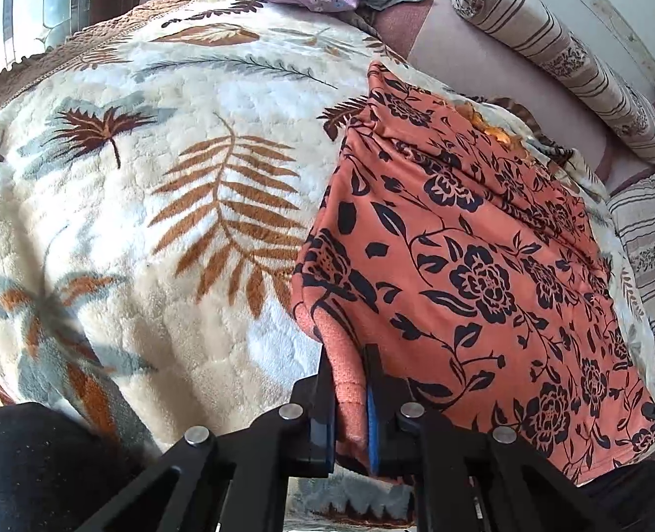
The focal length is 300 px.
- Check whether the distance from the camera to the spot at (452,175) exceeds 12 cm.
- yes
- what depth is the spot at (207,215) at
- 17.7 cm
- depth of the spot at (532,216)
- 32.7 cm
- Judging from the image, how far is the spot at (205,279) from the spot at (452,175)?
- 25.9 cm
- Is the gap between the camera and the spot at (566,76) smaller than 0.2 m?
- no
